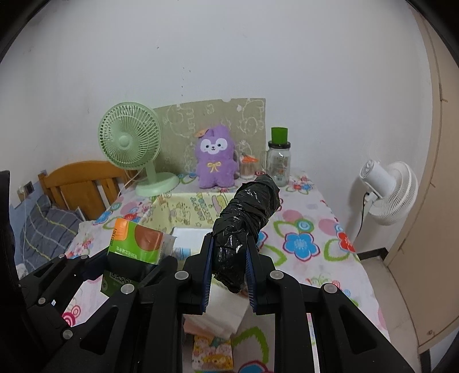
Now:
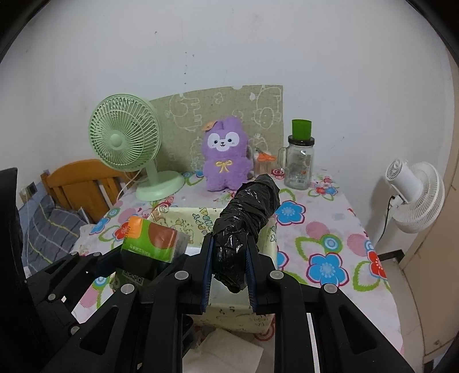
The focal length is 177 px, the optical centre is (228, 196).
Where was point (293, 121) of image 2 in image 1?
[272, 128]
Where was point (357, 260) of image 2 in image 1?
[327, 238]
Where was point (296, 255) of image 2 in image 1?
[273, 233]
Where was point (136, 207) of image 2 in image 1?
[136, 201]
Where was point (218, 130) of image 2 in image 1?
[209, 136]
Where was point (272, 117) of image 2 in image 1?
[256, 126]
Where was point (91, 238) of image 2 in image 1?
[96, 227]
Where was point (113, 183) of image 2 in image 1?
[112, 184]
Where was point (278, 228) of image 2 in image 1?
hidden
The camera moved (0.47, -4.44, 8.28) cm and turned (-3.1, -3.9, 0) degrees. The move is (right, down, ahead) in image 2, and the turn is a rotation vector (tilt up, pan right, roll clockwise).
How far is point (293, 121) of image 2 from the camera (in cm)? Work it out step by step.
Match in image 1: (272, 128)
Lens distortion: too large to triangulate
Estimated depth ~ 39.1 cm
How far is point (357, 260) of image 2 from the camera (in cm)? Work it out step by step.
Match in image 1: (327, 238)
Lens distortion: too large to triangulate
Estimated depth ~ 24.9 cm
